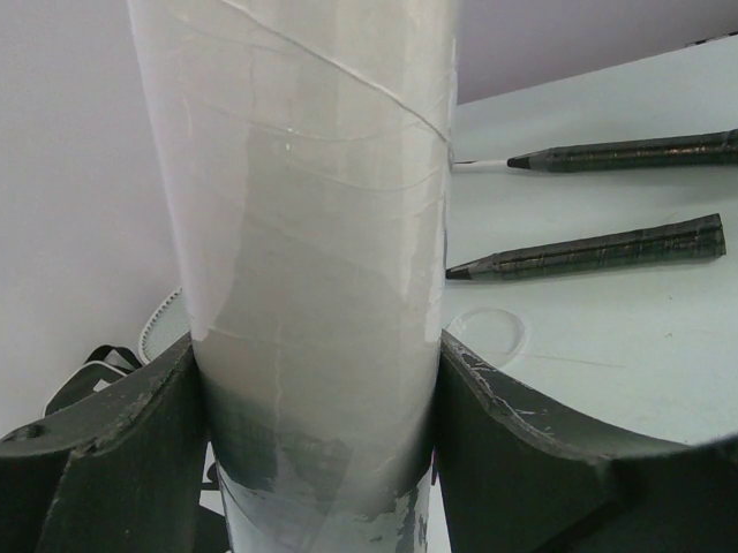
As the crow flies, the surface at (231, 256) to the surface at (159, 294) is 71.7 centimeters.
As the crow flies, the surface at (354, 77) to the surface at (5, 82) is 70.5 centimeters.
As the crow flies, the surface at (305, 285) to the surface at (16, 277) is 65.6 centimeters.
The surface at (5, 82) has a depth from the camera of 57.9 centimeters.
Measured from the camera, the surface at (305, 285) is 8.9 centimeters away.
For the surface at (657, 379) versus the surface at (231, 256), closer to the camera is the surface at (231, 256).
